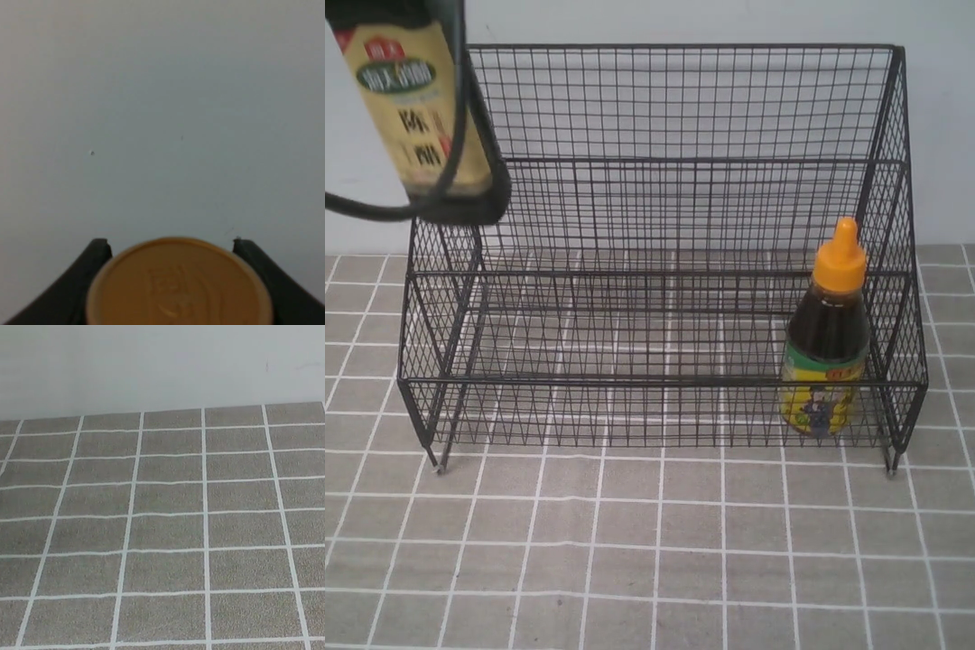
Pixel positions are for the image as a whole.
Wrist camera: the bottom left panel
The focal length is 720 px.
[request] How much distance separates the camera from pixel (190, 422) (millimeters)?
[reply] About 557 mm
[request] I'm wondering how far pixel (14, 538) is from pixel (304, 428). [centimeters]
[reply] About 23 cm
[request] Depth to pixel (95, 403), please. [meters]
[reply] About 0.58 m
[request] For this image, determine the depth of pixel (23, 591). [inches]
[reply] About 15 in
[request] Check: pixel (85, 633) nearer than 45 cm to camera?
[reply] Yes
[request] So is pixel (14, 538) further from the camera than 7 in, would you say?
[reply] Yes
